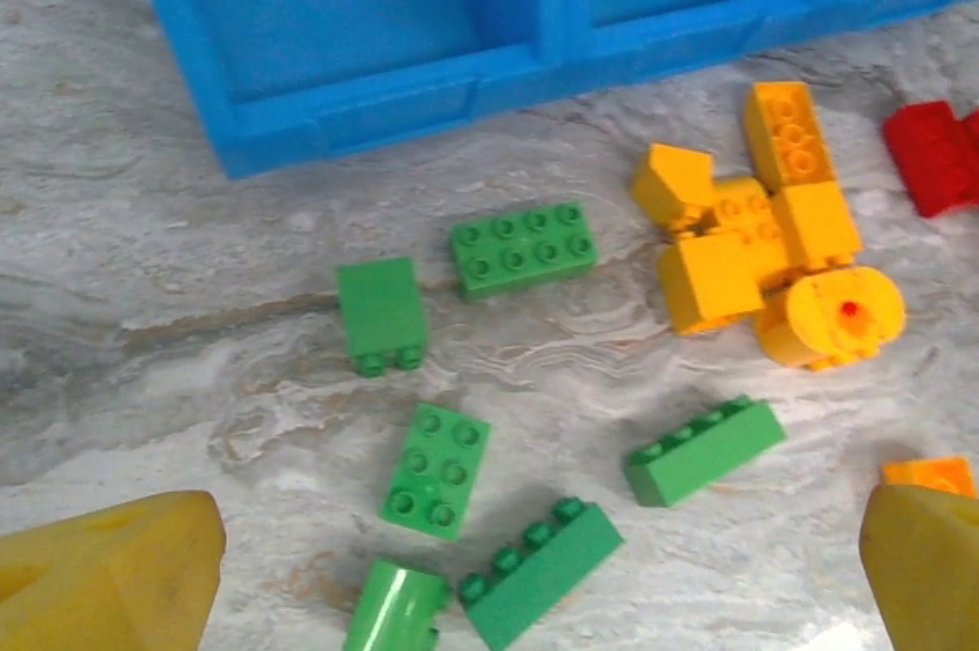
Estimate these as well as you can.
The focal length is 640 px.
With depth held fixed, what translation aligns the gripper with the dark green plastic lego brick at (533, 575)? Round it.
The offset is 0 cm left and 13 cm down.

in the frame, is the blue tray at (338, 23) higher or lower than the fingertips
In the frame, the blue tray at (338, 23) appears higher than the fingertips.

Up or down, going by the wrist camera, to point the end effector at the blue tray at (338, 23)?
Move the hand up.

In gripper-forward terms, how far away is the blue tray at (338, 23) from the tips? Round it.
Roughly 29 cm.

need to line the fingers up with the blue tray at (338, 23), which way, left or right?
It's left for the blue tray at (338, 23).

